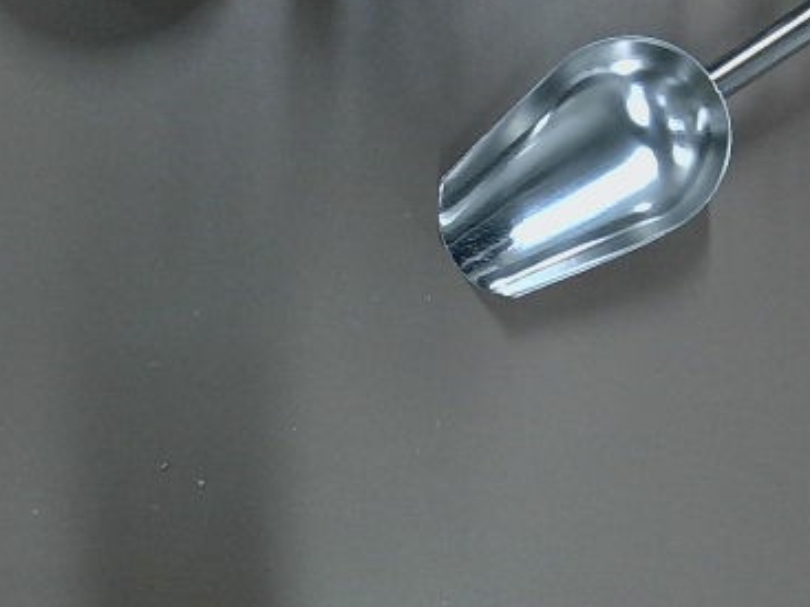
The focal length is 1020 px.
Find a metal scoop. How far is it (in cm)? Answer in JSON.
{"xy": [612, 153], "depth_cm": 49.5}
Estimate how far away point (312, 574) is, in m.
0.490
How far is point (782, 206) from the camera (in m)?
0.520
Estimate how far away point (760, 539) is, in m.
0.502
